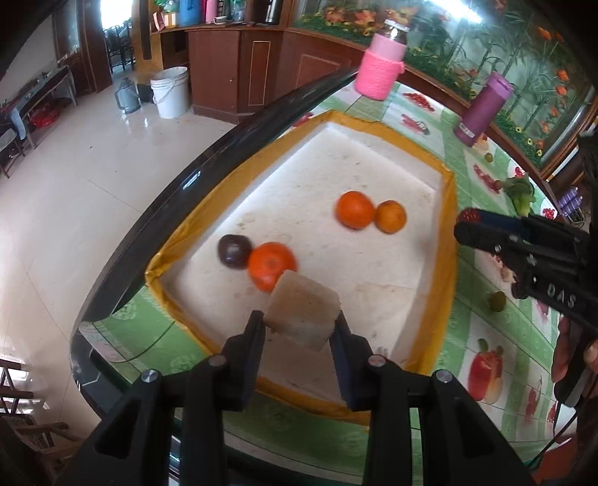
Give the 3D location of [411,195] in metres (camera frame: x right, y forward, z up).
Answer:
(0.142, 0.250, 0.076)

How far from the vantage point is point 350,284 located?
186mm

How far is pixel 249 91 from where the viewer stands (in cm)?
116.5

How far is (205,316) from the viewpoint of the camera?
0.506 ft

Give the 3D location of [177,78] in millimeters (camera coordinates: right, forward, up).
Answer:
(-823, 1076, 1247)

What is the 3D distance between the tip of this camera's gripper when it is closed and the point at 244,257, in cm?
6.0

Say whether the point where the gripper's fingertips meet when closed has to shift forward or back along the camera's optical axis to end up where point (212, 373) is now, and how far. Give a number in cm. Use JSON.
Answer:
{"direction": "back", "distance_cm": 6.1}

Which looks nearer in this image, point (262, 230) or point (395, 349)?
point (395, 349)

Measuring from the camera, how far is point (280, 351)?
152mm

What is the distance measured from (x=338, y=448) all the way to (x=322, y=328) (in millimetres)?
105

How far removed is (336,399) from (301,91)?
44.0 centimetres

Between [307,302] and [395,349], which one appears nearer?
[307,302]

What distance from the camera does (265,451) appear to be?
3.54 inches

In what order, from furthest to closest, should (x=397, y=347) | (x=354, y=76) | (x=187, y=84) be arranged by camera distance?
(x=187, y=84)
(x=354, y=76)
(x=397, y=347)

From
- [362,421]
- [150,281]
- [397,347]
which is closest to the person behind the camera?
[362,421]

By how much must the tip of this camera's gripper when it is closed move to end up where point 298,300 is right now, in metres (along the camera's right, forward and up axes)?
(0.002, -0.024, 0.015)

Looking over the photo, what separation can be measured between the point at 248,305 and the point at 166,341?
0.067 meters

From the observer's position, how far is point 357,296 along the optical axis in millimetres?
182

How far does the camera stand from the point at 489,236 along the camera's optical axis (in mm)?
114

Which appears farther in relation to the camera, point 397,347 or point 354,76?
point 354,76

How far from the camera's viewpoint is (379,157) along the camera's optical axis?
0.892 ft

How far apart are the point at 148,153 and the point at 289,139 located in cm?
146.8

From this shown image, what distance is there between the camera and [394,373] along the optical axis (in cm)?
6.9

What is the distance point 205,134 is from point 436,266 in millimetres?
1581

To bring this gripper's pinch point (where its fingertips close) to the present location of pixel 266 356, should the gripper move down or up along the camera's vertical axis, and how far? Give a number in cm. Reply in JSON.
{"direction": "down", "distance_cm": 3.4}

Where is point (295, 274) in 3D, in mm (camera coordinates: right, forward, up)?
(0, 119, -9)

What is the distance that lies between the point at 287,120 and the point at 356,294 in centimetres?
23.3
